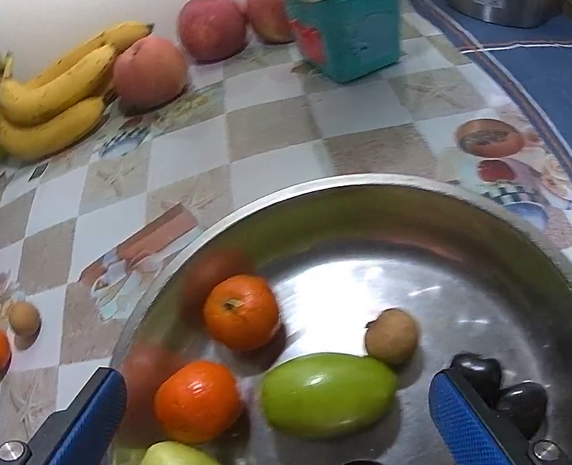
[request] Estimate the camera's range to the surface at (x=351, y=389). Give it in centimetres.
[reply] approximately 13.2 cm
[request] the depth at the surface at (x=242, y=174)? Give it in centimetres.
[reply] approximately 25.0 cm
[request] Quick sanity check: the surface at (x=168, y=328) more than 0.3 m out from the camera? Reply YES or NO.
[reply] NO
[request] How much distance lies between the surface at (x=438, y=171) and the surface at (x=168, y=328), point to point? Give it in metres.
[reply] approximately 0.180 m
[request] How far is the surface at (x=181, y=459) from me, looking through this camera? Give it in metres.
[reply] approximately 0.127 m
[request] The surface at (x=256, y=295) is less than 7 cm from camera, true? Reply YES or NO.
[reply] NO
